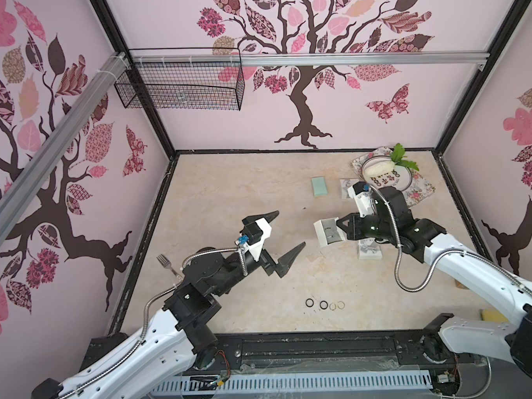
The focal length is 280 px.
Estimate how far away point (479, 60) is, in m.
0.951
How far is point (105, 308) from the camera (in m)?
0.837
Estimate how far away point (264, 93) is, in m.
1.069
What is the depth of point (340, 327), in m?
0.796
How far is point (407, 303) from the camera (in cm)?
83.7
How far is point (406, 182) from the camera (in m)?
1.095
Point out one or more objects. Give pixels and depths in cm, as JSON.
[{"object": "mint green box lid", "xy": [319, 188], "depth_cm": 107.4}, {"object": "black wire basket", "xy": [193, 79], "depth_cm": 96.9}, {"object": "white toy radish", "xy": [397, 154], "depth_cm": 116.8}, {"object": "black corner frame post", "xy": [486, 72], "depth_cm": 96.7}, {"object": "black base rail", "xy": [381, 351], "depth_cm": 76.3}]
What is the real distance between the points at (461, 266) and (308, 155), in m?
0.808
